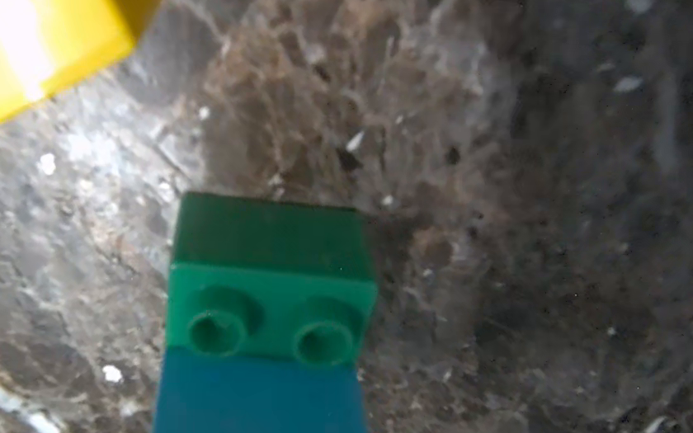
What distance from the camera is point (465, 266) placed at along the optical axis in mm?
111

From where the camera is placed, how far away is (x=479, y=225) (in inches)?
4.18

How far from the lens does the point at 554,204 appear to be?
4.19 inches

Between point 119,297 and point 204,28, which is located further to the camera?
point 119,297

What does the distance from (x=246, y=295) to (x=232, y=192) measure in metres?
0.021

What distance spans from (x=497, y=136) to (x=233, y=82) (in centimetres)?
4.4

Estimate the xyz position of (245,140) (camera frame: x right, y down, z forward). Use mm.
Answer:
(-17, -12, 90)

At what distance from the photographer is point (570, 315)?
0.399 ft

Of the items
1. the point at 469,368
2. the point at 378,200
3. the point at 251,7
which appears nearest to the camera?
the point at 251,7

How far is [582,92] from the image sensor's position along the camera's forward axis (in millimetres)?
96

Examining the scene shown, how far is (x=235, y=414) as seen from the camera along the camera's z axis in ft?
0.247

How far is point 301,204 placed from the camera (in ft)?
0.319

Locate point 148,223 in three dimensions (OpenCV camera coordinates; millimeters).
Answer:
(-36, 1, 95)

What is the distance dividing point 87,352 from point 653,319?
116 mm

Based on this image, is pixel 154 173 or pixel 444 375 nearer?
pixel 154 173

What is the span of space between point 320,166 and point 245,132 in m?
0.014

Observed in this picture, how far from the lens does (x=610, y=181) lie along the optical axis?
0.106 meters

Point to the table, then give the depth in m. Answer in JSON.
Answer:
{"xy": [567, 132], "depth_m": 0.099}
